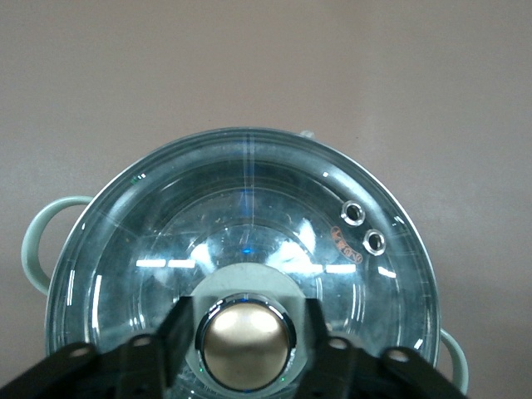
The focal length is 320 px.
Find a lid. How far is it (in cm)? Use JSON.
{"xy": [268, 204], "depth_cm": 20.7}
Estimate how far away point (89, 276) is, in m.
0.197
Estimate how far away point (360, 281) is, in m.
0.198
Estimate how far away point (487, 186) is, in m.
0.355
